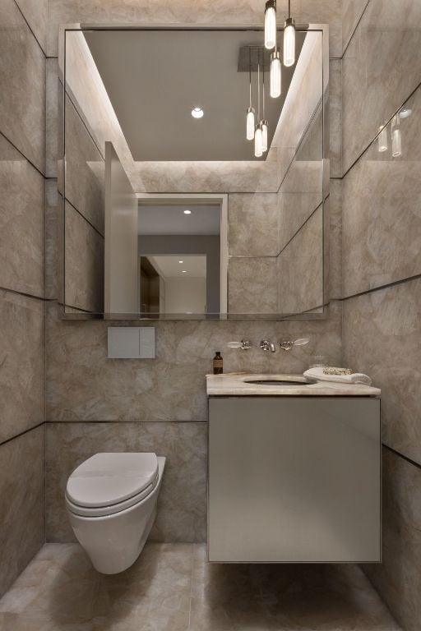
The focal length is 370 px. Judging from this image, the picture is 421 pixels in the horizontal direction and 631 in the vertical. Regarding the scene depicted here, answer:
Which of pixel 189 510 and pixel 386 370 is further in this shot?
pixel 189 510

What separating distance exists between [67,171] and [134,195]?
12.8 inches

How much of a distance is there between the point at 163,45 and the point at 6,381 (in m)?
1.59

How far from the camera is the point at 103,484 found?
1.27m

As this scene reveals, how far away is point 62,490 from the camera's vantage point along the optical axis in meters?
1.73

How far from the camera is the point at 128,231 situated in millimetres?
1718

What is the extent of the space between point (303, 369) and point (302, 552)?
766 mm

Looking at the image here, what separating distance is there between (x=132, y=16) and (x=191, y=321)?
145 centimetres

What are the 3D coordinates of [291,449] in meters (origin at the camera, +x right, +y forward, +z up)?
(0.26, 1.21, -0.43)

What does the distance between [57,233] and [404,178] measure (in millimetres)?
1430

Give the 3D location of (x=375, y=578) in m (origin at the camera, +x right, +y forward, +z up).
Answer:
(0.62, 1.42, -1.00)

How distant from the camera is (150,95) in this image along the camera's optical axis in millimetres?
1701

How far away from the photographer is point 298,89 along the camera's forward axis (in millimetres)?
1732

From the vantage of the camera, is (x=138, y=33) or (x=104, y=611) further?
(x=138, y=33)

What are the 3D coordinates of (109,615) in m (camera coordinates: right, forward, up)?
(-0.34, 1.28, -1.03)

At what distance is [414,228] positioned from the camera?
3.76 feet

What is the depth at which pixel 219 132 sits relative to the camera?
1.71m

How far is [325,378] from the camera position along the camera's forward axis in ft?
4.67

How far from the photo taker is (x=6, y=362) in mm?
1419

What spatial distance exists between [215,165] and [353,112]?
0.63m

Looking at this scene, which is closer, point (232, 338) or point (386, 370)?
point (386, 370)
